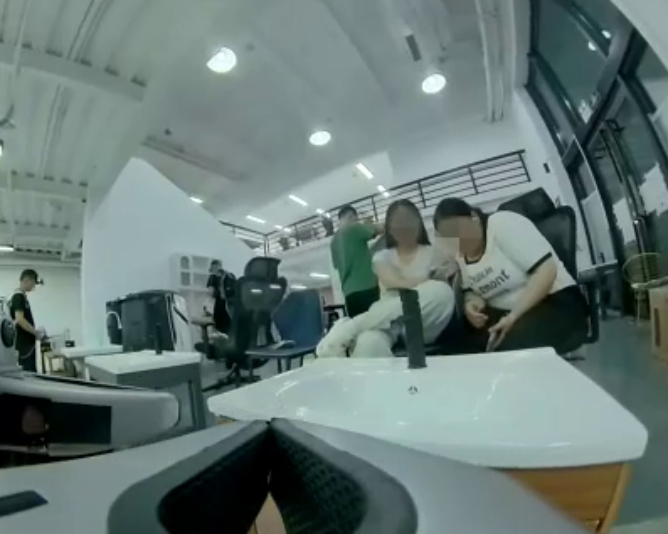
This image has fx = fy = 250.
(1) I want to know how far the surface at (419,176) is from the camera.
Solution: 5.77 m
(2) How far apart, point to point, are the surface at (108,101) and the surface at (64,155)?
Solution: 0.96 m
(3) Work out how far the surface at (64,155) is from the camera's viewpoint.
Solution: 1.60 m
